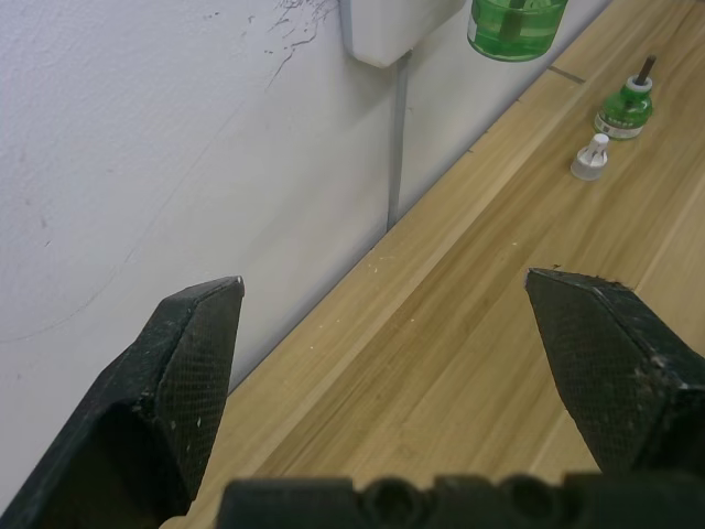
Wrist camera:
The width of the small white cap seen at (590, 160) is 0.025 meters.
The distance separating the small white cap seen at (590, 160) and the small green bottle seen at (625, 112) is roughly 0.068 meters.
